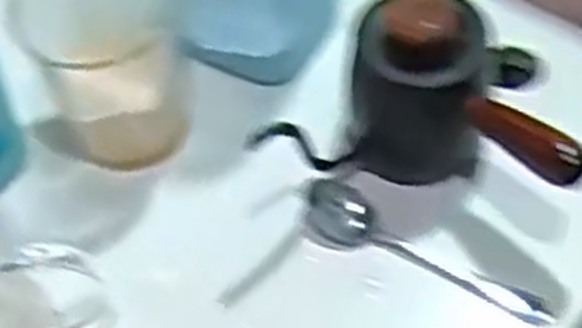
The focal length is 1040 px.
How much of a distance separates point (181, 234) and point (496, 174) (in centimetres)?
17.6

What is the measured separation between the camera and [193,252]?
57.0 cm

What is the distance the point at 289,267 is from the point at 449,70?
0.13 m

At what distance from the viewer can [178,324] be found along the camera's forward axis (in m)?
0.56

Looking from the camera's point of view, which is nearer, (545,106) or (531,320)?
(531,320)

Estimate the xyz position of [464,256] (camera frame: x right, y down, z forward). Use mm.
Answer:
(90, 48, 541)

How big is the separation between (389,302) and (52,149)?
0.22m

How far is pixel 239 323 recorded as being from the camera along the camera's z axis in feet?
1.82

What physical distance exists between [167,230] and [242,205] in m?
0.04

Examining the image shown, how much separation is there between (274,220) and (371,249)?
54mm

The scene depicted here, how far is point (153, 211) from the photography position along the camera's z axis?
1.909 ft

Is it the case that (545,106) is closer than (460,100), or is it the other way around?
(460,100)

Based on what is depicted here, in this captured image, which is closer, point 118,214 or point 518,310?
point 518,310

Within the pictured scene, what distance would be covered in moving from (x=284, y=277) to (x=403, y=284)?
0.06 metres

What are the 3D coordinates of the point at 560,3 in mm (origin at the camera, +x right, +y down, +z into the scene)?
(247, -147, 948)

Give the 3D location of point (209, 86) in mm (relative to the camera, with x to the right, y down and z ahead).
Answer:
(-48, -45, 613)

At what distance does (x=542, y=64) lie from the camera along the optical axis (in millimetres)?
615

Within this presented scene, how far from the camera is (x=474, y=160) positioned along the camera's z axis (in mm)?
571

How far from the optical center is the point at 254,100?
2.050ft

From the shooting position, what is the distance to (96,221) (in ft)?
1.89

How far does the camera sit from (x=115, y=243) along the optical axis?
0.57 m
